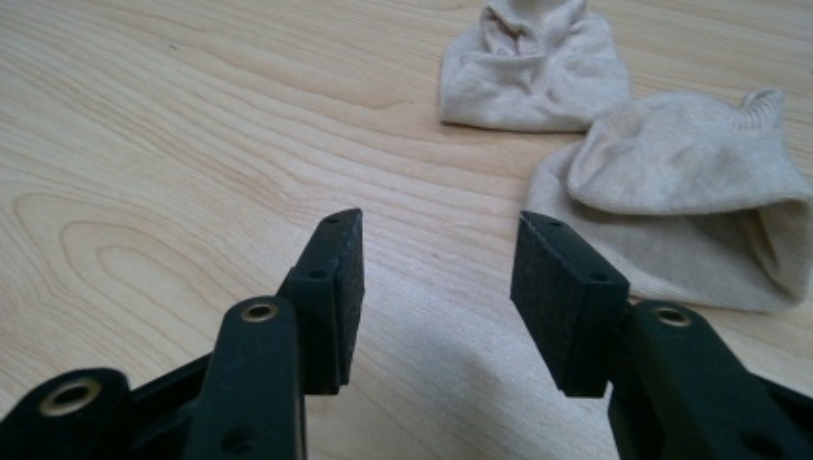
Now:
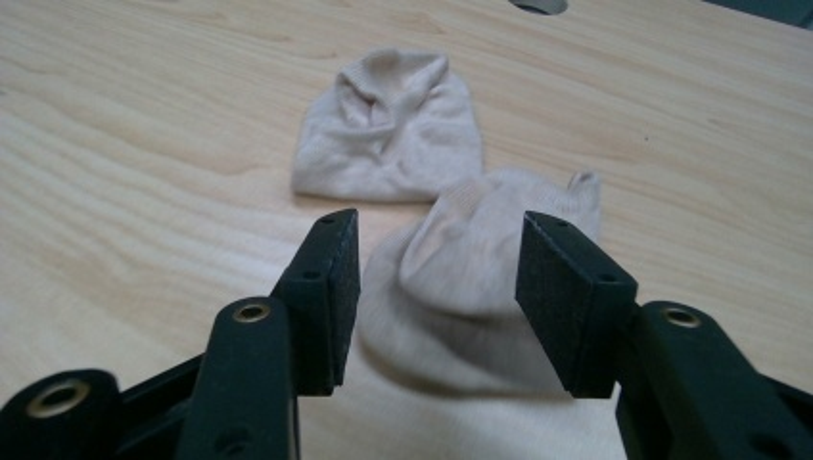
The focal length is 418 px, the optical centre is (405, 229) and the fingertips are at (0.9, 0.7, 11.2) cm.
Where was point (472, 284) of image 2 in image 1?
[654, 189]
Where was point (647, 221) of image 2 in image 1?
out of view
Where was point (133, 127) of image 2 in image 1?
[285, 71]
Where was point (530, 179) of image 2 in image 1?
[697, 98]
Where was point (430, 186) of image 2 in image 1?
[583, 113]
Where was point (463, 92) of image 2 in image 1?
[604, 28]
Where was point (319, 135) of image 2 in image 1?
[470, 63]
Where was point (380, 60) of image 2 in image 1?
out of view
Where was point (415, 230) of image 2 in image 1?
[574, 151]
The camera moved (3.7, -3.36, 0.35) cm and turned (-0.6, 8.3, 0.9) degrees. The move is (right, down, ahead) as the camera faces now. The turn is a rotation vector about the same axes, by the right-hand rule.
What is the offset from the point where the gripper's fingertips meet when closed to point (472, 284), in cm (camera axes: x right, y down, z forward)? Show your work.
Match in image 1: (654, 189)
Lens distortion: small
Without the rotation = (654, 189) rotated by (0.6, -8.3, -0.9) degrees = (578, 184)
Shift in x = 578 − 472 = 106 px
Pixels from centre = 578 − 405 = 173 px
Depth = (focal length × move right − pixels from centre × move ahead) ÷ shift = (418 × 3.7 − 173 × 0.35) ÷ 106 = (1546.6 − 60.55) ÷ 106 = 1486.05 ÷ 106 = 14.0 cm
Right of the camera = (x − centre x) × depth ÷ focal length = (472 − 405) × 14.0 ÷ 418 = 2.2 cm
Down from the camera = (y − centre y) × depth ÷ focal length = (284 − 229) × 14.0 ÷ 418 = 1.8 cm
Offset = (right, down, depth) − fingertips = (2.2, 1.8, 14.0) − (0.9, 0.7, 11.2) = (1.3, 1.1, 2.8) cm
Between the fingers? no
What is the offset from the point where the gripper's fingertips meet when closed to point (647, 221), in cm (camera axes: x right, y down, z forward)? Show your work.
Match in image 1: out of view, so can't triangulate
Depth by eye ≈ 19.5 cm
Right of the camera = (x − centre x) × depth ÷ focal length = (647 − 405) × 19.5 ÷ 418 = 11.3 cm
Down from the camera = (y − centre y) × depth ÷ focal length = (221 − 229) × 19.5 ÷ 418 = -0.4 cm
Offset = (right, down, depth) − fingertips = (11.3, -0.4, 19.5) − (0.9, 0.7, 11.2) = (10.4, -1.1, 8.3) cm
Between the fingers? no
